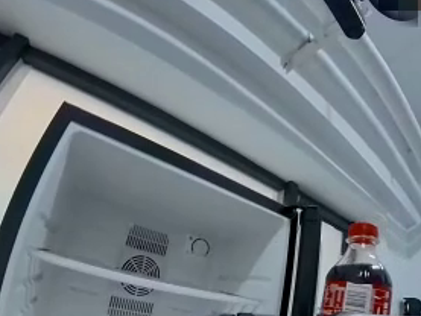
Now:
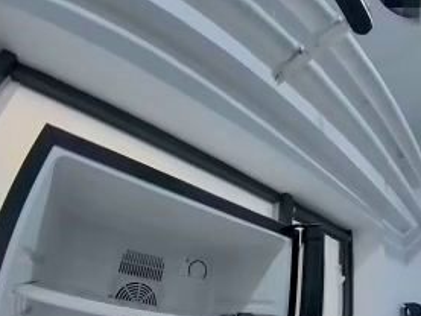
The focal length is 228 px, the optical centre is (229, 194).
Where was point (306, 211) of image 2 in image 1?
[310, 200]
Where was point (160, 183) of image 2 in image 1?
[168, 159]
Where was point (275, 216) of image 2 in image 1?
[278, 200]
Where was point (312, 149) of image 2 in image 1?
[319, 139]
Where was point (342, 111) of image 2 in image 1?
[350, 102]
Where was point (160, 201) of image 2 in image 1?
[167, 177]
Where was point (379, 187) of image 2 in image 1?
[384, 180]
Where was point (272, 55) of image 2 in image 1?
[282, 43]
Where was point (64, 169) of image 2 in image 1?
[80, 145]
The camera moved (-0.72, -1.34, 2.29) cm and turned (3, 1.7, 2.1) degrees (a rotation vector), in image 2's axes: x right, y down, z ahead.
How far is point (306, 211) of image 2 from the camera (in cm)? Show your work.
In image 1: (310, 200)
Lens distortion: small
With the camera's turn undone = (310, 200) rotated by (-3, -1.7, -2.1) degrees = (303, 209)
Disparity in x = 303 − 306 = -3 px, too small to triangulate
Estimated depth ≈ 157.8 cm
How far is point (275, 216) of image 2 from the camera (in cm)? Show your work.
In image 1: (278, 200)
Lens distortion: small
With the camera's turn undone = (278, 200) rotated by (-3, -1.7, -2.1) degrees = (271, 210)
Disparity in y = 210 − 216 = -6 px, too small to triangulate
Estimated depth ≈ 141.4 cm
